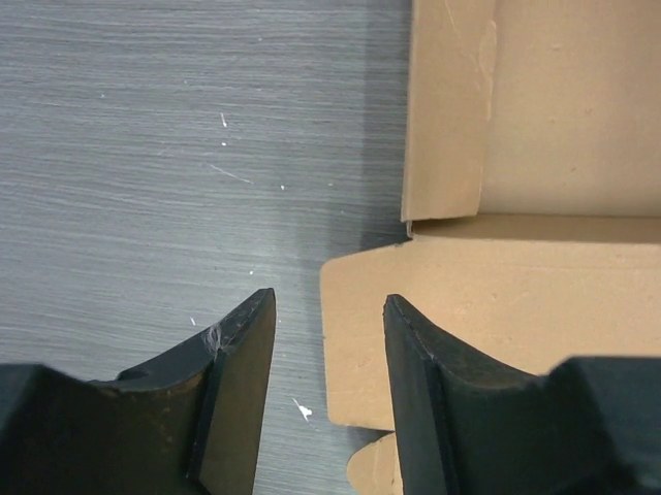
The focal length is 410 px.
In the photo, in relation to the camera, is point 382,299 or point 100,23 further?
point 100,23

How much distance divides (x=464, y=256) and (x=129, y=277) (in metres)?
0.269

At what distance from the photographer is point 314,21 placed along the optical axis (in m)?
0.281

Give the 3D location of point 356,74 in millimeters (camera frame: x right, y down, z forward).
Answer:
(18, -123, 284)

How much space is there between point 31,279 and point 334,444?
0.302 metres

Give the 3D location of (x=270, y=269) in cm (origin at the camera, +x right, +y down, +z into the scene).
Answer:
(-4.8, 1.6, 32.1)

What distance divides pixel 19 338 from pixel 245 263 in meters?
0.234

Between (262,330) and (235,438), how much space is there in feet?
0.123

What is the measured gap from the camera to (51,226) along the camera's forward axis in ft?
1.117

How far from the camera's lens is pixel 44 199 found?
337 mm

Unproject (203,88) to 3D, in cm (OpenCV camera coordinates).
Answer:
(-9.5, -12.1, 30.0)

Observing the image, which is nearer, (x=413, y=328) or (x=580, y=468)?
(x=580, y=468)

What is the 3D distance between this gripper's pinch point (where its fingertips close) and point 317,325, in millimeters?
181

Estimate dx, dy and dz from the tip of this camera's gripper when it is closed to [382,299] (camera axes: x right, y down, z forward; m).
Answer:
(0.035, 0.015, 0.108)

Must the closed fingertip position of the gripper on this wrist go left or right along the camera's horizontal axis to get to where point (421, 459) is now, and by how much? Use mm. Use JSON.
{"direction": "right", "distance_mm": 22}

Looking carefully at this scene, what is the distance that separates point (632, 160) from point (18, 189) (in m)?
0.472

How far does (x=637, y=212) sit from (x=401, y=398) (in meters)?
0.259

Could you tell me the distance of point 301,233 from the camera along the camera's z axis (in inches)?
12.27

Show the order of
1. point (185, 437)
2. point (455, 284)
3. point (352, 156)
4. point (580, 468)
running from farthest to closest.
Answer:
point (352, 156), point (455, 284), point (185, 437), point (580, 468)

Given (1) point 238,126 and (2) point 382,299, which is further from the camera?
(1) point 238,126

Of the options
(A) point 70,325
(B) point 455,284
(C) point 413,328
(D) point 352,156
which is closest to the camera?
(C) point 413,328

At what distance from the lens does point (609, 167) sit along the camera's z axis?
27.1 centimetres

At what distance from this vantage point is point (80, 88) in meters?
0.314

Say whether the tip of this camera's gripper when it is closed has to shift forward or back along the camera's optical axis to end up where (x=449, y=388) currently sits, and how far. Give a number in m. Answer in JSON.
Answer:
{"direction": "back", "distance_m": 0.082}

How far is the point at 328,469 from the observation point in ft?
1.144

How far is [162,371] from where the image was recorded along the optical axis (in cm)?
7.5

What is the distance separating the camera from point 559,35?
26.1 centimetres
